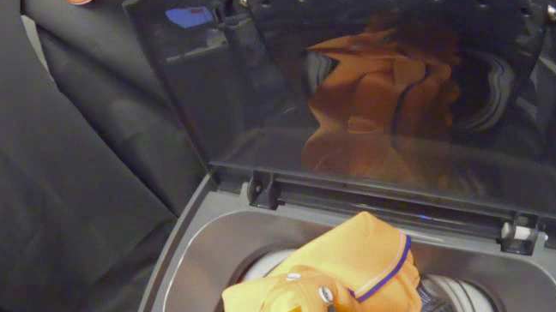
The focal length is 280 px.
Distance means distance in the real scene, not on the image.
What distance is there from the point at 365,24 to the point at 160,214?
1112 mm

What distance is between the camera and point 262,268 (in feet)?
0.90

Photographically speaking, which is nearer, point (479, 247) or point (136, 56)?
point (479, 247)

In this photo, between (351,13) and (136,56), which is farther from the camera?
(136,56)

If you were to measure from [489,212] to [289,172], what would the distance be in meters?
0.18

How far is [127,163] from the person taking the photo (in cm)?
89.3

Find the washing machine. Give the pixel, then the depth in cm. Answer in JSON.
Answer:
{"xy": [195, 272], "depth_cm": 24.2}

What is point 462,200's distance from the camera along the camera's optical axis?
0.591 ft

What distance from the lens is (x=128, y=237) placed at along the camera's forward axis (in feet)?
3.09

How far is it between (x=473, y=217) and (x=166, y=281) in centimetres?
29.0

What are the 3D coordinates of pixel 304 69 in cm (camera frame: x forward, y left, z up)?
(17.0, -1.5, 6.4)

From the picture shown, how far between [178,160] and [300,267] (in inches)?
35.81

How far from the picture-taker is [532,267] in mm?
125

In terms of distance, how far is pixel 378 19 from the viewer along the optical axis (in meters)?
0.12

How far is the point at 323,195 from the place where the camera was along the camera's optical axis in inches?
9.77

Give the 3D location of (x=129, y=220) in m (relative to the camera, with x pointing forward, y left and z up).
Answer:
(0.939, 0.589, -0.256)

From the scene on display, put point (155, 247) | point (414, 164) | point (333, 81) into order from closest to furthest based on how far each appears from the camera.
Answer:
point (333, 81) < point (414, 164) < point (155, 247)

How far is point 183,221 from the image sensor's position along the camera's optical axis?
0.27 metres
